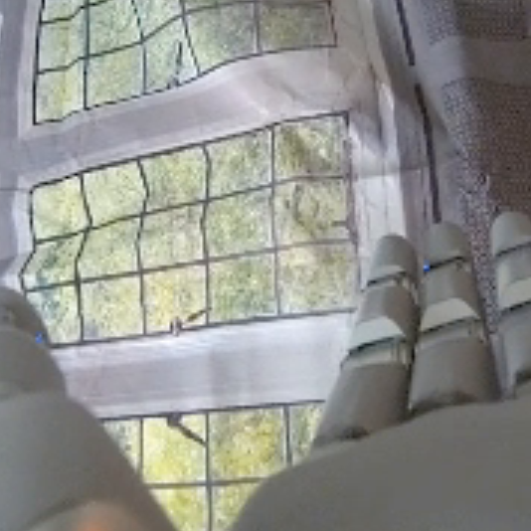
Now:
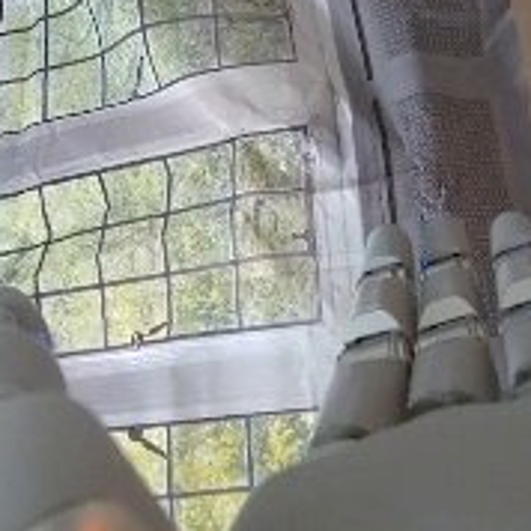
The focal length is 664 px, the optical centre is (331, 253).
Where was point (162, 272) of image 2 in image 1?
[201, 259]
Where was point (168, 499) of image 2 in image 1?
[207, 487]
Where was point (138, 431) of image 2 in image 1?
[177, 417]
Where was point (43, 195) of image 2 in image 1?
[83, 182]
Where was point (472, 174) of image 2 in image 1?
[518, 160]
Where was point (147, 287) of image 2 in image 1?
[186, 274]
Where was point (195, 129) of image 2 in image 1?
[235, 115]
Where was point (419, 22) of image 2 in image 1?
[462, 6]
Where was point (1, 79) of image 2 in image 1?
[43, 67]
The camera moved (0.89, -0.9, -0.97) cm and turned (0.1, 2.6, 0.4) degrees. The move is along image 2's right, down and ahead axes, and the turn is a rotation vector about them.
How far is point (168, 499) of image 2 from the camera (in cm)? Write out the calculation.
Match in image 1: (207, 487)
Lens distortion: small, but non-square pixels can throw off triangulation
Depth ≈ 55.2 cm
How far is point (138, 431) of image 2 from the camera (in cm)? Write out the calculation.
Match in image 1: (177, 417)
Lens distortion: small, but non-square pixels can throw off triangulation
Depth ≈ 57.3 cm
